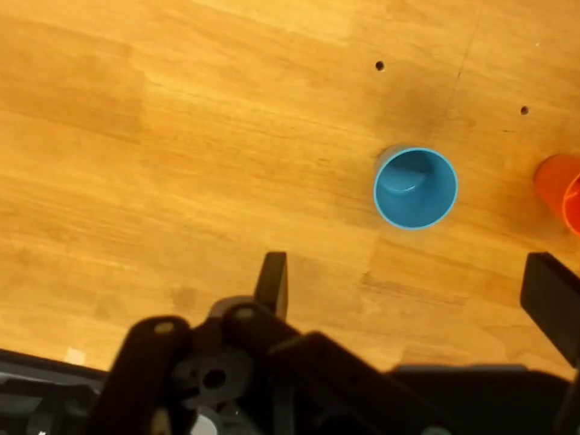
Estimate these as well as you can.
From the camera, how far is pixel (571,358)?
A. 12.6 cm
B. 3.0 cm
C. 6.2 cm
A. 12.6 cm

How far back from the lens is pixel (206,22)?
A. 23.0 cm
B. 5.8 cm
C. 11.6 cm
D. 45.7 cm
D. 45.7 cm

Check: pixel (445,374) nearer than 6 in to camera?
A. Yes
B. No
A. Yes

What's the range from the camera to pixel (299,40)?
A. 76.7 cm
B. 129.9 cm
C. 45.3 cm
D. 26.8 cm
C. 45.3 cm

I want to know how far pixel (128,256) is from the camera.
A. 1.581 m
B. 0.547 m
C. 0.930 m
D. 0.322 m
B. 0.547 m

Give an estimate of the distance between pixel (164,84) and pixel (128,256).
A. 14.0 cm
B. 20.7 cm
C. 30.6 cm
B. 20.7 cm

